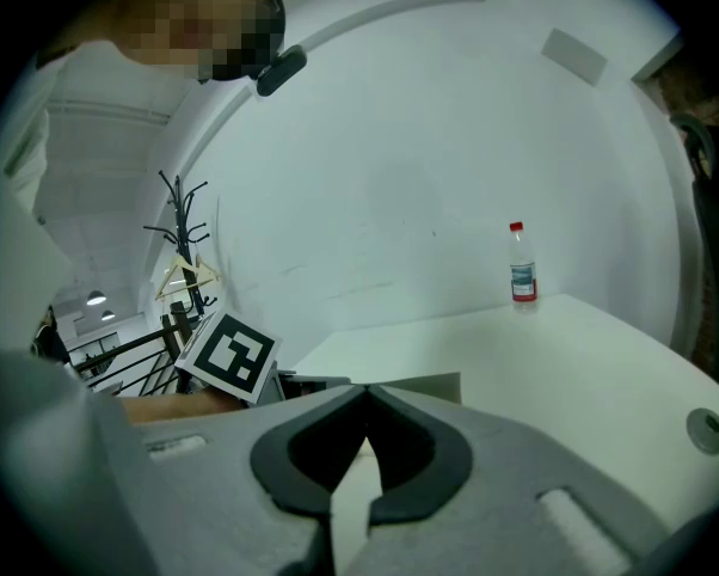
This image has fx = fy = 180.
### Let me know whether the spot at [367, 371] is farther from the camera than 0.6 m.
Nope

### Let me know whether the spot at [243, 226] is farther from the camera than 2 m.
Nope

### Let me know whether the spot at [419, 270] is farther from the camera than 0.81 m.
Nope

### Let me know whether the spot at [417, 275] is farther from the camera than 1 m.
Nope

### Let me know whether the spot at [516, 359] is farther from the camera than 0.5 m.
Nope

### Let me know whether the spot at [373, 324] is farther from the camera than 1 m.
Nope

